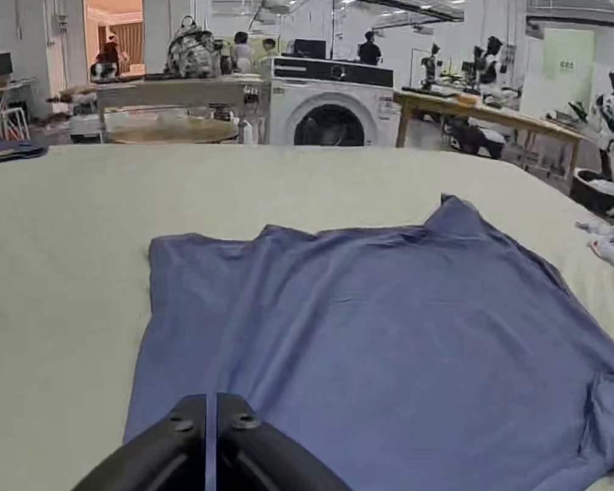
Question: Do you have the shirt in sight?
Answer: yes

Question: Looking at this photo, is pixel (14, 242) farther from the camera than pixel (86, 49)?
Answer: no

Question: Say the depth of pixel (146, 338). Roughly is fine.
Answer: ~31 cm

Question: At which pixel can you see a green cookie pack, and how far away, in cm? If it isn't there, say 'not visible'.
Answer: not visible

